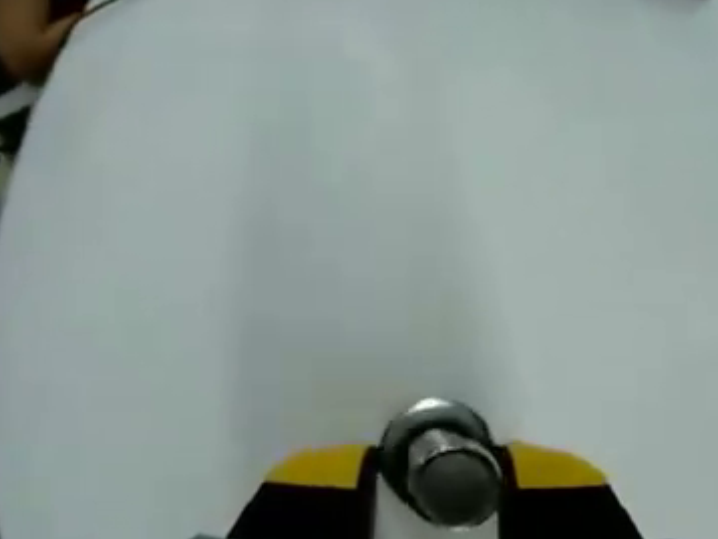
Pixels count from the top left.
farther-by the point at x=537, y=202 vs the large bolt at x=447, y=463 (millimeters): 78
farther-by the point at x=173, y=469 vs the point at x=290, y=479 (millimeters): 54
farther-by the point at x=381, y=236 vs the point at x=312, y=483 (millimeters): 78
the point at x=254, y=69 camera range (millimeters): 201
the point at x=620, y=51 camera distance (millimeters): 187
